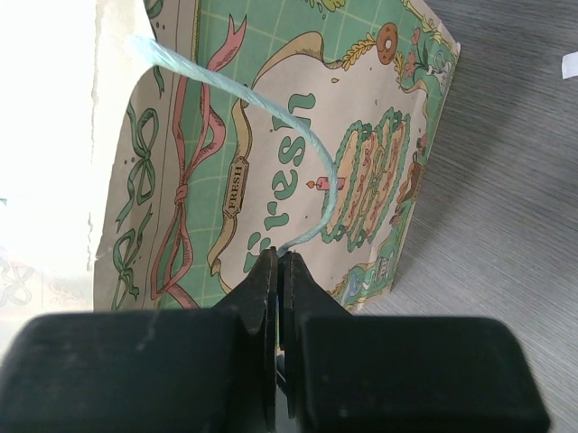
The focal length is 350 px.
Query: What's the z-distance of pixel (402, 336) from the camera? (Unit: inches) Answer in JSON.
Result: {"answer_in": 1.3}
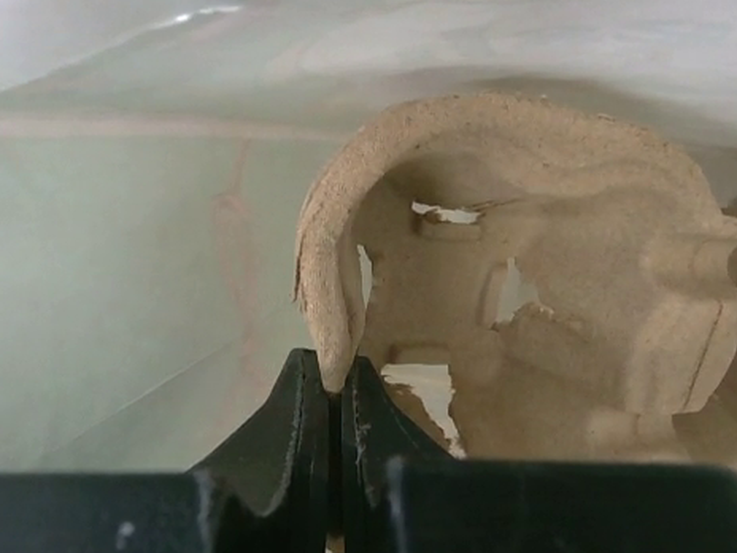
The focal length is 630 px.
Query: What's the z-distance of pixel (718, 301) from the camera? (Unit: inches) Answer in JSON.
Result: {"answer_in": 5.9}
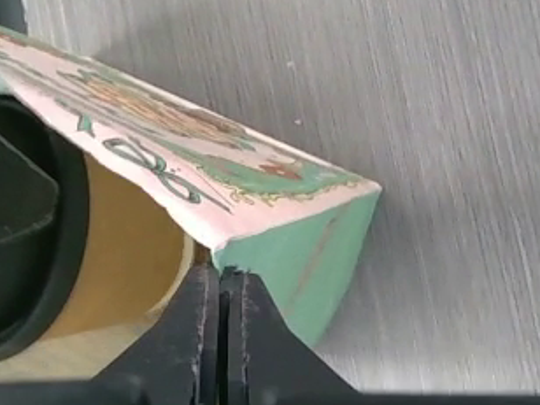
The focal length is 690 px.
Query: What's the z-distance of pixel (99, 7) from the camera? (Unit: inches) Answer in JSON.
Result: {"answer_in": 17.5}
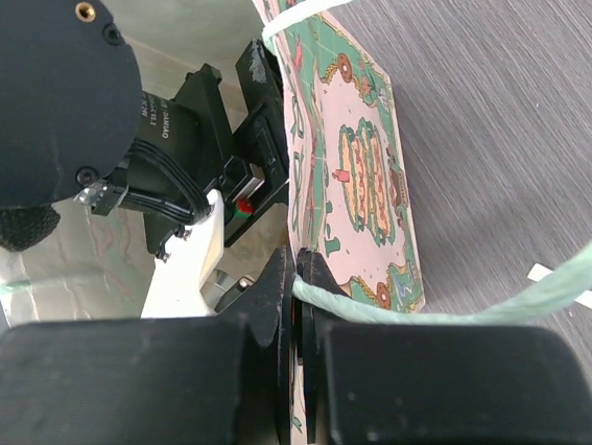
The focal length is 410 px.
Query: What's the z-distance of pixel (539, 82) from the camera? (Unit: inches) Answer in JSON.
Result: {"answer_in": 13.2}
